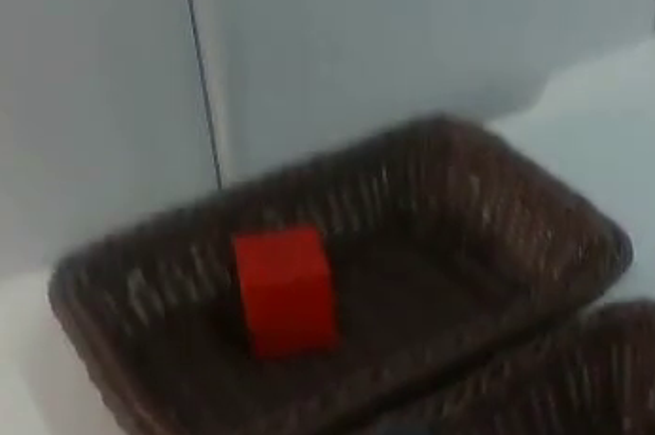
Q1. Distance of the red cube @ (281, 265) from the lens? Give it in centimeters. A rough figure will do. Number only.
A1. 64

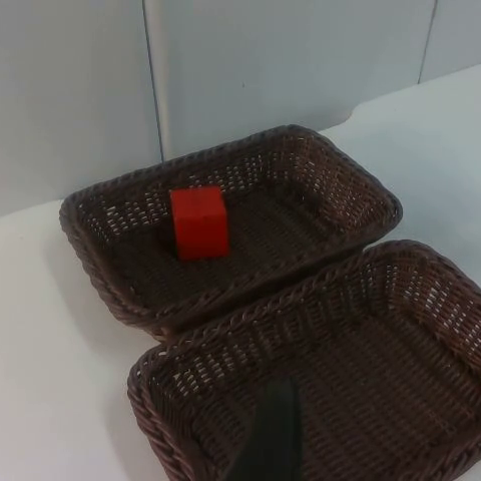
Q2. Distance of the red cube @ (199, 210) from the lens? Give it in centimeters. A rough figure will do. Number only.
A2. 58

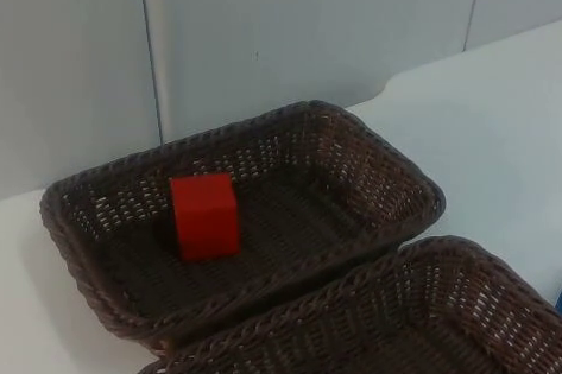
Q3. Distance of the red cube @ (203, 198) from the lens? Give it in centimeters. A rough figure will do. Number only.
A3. 58

